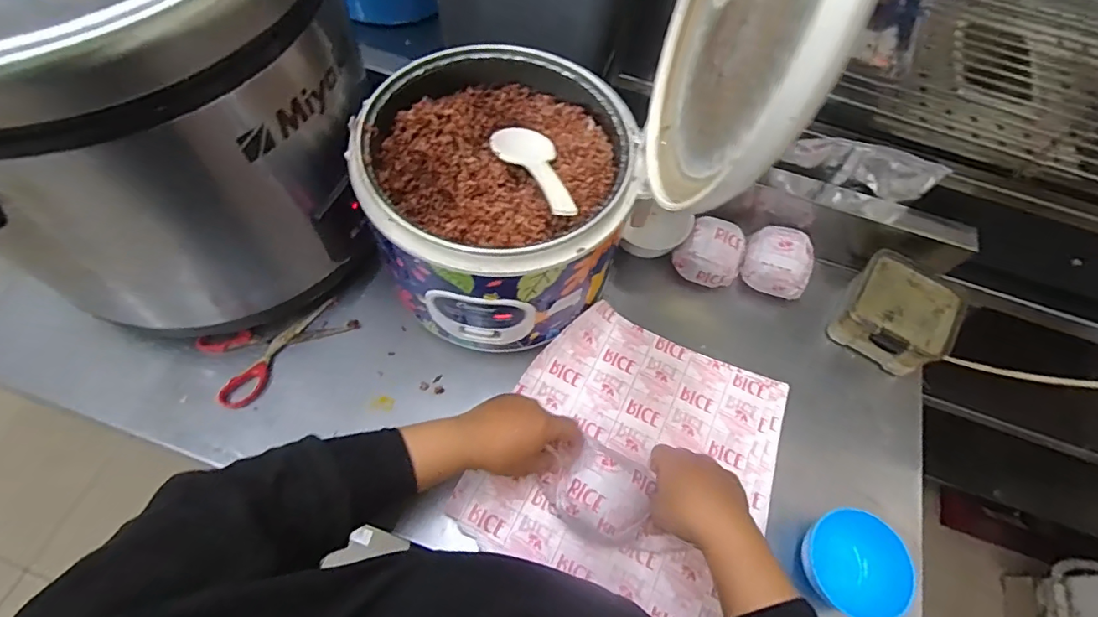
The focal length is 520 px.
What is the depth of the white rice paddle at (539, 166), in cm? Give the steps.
Edge pixels: (495, 131), (576, 215)
Actual size ~ 11.0 cm
Apparent size = sqrt((576 - 495)**2 + (215 - 131)**2) = 117 px
Distance from the camera = focal length * actual size / apparent size = 520 * 11.0 / 117 = 48.9 cm
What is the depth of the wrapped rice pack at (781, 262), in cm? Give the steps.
Edge pixels: (789, 227), (769, 295)
Actual size ~ 8.6 cm
Apparent size = sqrt((789 - 769)**2 + (295 - 227)**2) = 71 px
Distance from the camera = focal length * actual size / apparent size = 520 * 8.6 / 71 = 63.0 cm
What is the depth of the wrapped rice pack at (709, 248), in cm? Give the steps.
Edge pixels: (672, 253), (738, 274)
Actual size ~ 8.5 cm
Apparent size = sqrt((738 - 672)**2 + (274 - 253)**2) = 69 px
Distance from the camera = focal length * actual size / apparent size = 520 * 8.5 / 69 = 64.1 cm
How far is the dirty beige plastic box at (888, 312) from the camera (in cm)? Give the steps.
Edge pixels: (849, 288), (952, 347)
Actual size ~ 13.6 cm
Apparent size = sqrt((952 - 849)**2 + (347 - 288)**2) = 119 px
Distance from the camera = focal length * actual size / apparent size = 520 * 13.6 / 119 = 59.4 cm
